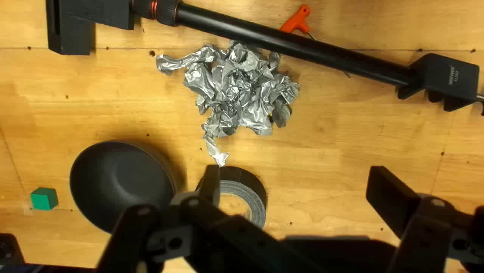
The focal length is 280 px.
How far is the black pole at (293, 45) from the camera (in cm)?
36.4
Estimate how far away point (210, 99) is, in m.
0.405
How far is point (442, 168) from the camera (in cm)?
44.1
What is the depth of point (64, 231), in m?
0.569
